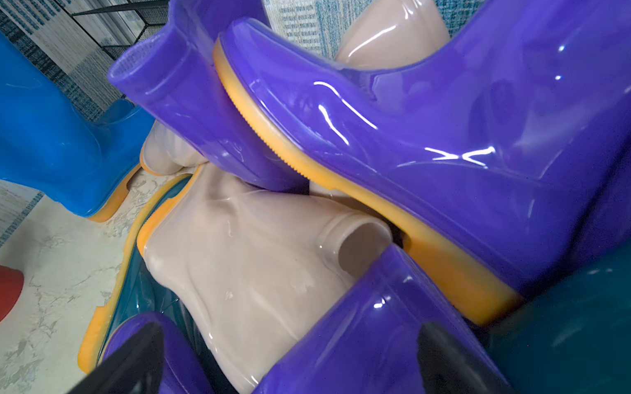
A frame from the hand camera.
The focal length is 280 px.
Between point (64, 90) and point (157, 153), the one that lies farther from the camera is point (64, 90).
From point (374, 359) to point (157, 153) it is 0.39 m.
Along the camera's viewing axis, point (191, 257) is 0.27 m out.
Point (118, 170) is at a depth of 0.45 m.
